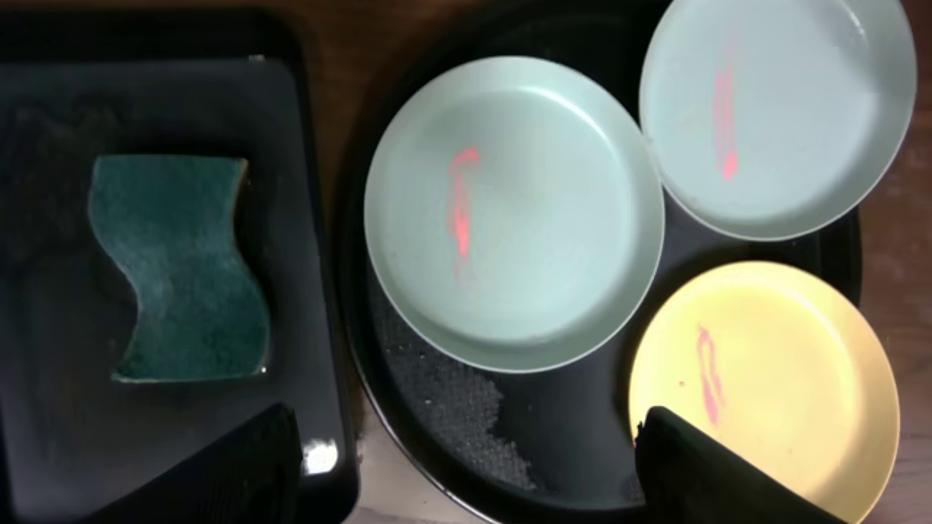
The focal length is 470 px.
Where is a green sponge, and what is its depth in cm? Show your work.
Location: (163, 195)
Edge pixels: (163, 156), (195, 379)
Size in pixels = √((195 - 163)² + (379 - 156)²) = 225 px
Actual size ≈ 11.1 cm
Distance from the camera = focal length · actual size / size in pixels = 470 · 11.1 / 225 = 23.2 cm
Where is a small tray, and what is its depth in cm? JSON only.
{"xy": [513, 438], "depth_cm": 29.7}
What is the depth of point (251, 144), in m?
0.27
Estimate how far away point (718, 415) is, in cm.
32.3
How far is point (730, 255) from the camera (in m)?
0.33
